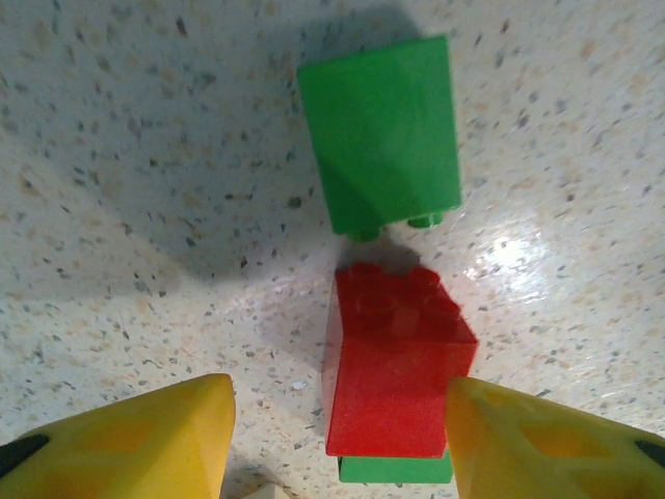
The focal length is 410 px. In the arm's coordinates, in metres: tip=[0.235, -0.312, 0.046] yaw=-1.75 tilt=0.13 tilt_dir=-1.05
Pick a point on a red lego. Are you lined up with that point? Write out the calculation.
Red lego: at (400, 340)
Going straight down, the gripper lands at: (336, 390)
Offset right in the image ≈ 0.014 m
Offset up in the image ≈ 0.014 m
Image right, in the arm's axes = (cos(yaw), sin(yaw)) = (cos(-1.75), sin(-1.75)) = (-0.178, -0.984)
Image up, in the arm's axes = (-sin(yaw), cos(yaw)) = (0.984, -0.178)
Move = offset right · image right + offset up · image up = 0.014 · (-0.178, -0.984) + 0.014 · (0.984, -0.178) = (0.011, -0.016) m
Goal = tip + move = (0.235, -0.312) + (0.011, -0.016) = (0.246, -0.328) m
Length of the move = √(0.011² + (-0.016)²) = 0.019 m
Lined up (within 0.02 m)? 0.019 < 0.02, so yes
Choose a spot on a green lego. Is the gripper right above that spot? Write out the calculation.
Green lego: at (379, 111)
Going straight down, the gripper lands at: (336, 390)
Offset right in the image ≈ 0.010 m
Offset up in the image ≈ 0.062 m
Image right, in the arm's axes = (cos(yaw), sin(yaw)) = (cos(-1.75), sin(-1.75)) = (-0.178, -0.984)
Image up, in the arm's axes = (-sin(yaw), cos(yaw)) = (0.984, -0.178)
Move = offset right · image right + offset up · image up = 0.010 · (-0.178, -0.984) + 0.062 · (0.984, -0.178) = (0.059, -0.021) m
Goal = tip + move = (0.235, -0.312) + (0.059, -0.021) = (0.294, -0.333) m
Length of the move = √(0.059² + (-0.021)²) = 0.063 m
Lined up (within 0.02 m)? 0.063 ≥ 0.02, so no
